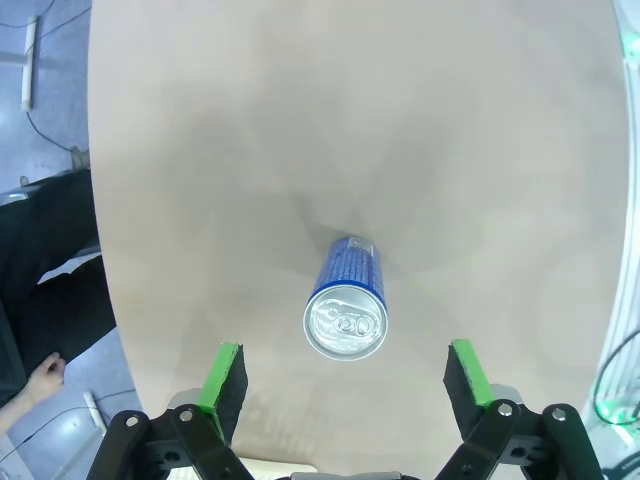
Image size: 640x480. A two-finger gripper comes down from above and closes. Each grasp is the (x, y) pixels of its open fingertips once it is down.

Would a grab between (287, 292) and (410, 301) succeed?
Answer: Yes

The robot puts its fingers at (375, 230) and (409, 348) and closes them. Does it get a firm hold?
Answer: No

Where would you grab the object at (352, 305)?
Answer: [[295, 297], [400, 308]]

